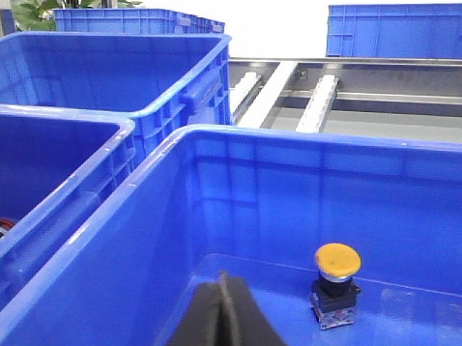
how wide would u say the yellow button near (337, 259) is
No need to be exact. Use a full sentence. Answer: Width-wise, the yellow button near (337, 259) comes in at 37 mm.
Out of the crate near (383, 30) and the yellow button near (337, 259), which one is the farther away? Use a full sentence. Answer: Between the crate near (383, 30) and the yellow button near (337, 259), the more distant from the lens is the crate.
